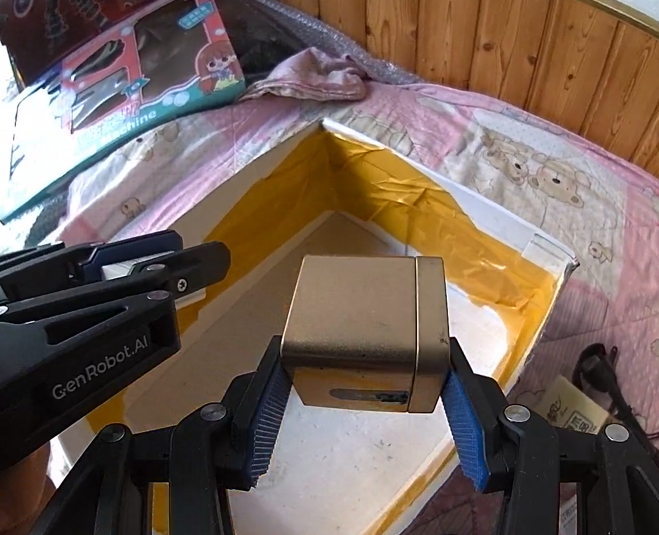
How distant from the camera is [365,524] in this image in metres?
0.212

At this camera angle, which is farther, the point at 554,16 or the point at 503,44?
the point at 503,44

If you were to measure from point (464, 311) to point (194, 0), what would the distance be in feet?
2.071

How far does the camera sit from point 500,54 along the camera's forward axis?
0.378 metres

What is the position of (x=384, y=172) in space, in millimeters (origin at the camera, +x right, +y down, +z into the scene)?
(42, -74, 263)

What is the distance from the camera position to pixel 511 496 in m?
0.050

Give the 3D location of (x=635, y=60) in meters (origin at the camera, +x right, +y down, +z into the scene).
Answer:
(0.371, -0.255, 0.251)

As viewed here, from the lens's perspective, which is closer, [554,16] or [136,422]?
[136,422]

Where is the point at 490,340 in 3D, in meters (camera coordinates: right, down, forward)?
(0.137, 0.064, 0.275)

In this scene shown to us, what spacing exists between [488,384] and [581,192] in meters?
0.399

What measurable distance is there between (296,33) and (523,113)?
405 millimetres

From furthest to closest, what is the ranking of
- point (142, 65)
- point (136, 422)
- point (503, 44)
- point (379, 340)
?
point (142, 65) → point (503, 44) → point (136, 422) → point (379, 340)

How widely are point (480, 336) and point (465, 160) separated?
0.752 ft

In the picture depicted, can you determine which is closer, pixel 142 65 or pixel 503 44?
pixel 503 44

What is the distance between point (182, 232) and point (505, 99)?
1.529 ft

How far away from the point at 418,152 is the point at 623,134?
0.307 meters

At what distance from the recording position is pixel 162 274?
4.23 inches

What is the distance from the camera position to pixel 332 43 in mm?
501

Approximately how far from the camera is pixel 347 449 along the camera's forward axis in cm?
24.8

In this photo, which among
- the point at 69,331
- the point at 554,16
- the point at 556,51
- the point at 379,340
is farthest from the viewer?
the point at 556,51

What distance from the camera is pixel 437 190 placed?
23.4 centimetres

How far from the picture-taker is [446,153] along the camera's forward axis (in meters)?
0.407

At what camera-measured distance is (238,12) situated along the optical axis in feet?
1.675
